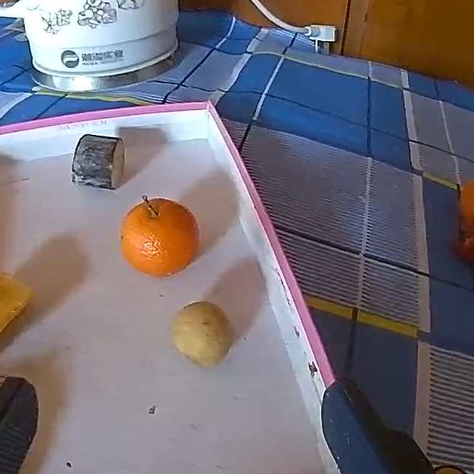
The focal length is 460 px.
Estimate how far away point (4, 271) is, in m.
0.243
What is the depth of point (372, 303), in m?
0.231
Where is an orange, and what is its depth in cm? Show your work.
Pixel: (159, 235)
Endpoints: (120, 235), (198, 239)
Apparent size = √((198 − 120)² + (239 − 235)²) = 78 px
Physical size ≈ 3.8 cm
Distance from the camera = focal length × physical size ÷ apparent size = 460 × 3.8 ÷ 78 = 22.4 cm
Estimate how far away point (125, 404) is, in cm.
19.1
